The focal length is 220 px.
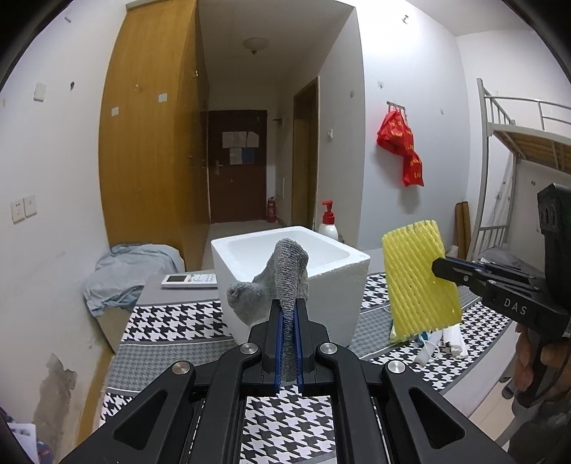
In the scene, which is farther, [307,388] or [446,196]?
[446,196]

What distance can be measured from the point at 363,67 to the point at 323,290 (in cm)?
172.3

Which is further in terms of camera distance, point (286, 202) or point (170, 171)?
point (286, 202)

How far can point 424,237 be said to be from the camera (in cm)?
19.2

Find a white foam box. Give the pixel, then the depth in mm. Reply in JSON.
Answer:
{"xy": [331, 285], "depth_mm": 255}

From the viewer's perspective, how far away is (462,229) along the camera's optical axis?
189.3 centimetres

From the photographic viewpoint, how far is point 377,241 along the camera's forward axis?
1.684 meters

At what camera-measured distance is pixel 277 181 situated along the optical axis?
376.7 centimetres

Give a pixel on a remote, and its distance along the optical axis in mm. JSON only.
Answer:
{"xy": [188, 280], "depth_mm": 501}

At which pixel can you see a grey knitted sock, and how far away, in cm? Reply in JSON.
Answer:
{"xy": [281, 275], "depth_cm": 11.6}

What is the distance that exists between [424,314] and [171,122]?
4.933ft

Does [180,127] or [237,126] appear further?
[237,126]

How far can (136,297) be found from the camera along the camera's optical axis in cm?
88.5

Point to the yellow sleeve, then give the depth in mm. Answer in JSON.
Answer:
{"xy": [417, 278], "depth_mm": 189}

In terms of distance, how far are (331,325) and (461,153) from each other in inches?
100.76

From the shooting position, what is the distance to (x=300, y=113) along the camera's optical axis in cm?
252.6

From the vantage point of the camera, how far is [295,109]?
2.529 m

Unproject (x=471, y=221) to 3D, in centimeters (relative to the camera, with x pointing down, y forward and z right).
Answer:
(-31.1, 187.7, 214.5)

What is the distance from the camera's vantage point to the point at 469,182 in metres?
1.807

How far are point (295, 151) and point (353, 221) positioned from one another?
1.584 metres

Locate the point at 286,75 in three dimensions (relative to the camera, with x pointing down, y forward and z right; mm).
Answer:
(-2756, 2714, -14)
